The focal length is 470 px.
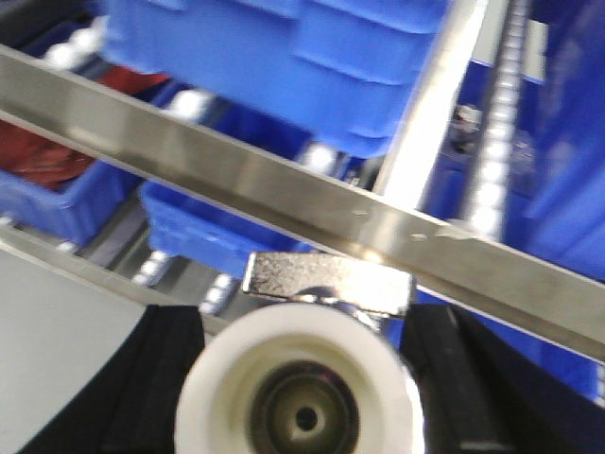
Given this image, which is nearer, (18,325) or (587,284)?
(587,284)

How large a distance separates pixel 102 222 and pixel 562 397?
3.283 ft

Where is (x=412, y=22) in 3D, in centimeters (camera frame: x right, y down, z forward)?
(7.9, -13.6, 33.5)

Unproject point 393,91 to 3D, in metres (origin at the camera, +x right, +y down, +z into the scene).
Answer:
(0.073, -0.096, 0.370)

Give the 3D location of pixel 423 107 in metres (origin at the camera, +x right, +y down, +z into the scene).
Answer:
(0.126, -0.108, 0.482)

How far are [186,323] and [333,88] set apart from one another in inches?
12.55

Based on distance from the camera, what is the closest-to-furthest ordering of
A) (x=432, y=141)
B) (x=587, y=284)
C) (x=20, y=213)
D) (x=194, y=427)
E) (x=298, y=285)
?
(x=194, y=427), (x=298, y=285), (x=587, y=284), (x=432, y=141), (x=20, y=213)

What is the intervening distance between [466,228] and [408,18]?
0.557 feet

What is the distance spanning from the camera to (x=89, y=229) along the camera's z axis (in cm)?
94.0

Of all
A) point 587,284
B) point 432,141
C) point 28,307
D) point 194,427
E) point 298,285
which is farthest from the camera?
point 28,307

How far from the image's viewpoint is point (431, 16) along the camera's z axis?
33.2 centimetres

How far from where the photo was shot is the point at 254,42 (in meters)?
0.39

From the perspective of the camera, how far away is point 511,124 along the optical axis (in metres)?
0.51

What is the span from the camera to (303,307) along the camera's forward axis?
3.87 inches

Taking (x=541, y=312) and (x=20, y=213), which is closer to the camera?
(x=541, y=312)

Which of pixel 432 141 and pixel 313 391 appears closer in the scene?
pixel 313 391

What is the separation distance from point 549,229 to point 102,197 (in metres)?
0.77

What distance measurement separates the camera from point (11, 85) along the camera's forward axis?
17.83 inches

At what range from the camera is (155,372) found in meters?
0.09

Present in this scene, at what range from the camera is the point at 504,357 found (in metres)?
0.09

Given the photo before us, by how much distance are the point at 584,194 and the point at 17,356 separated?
1.14m

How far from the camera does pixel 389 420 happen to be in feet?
0.28
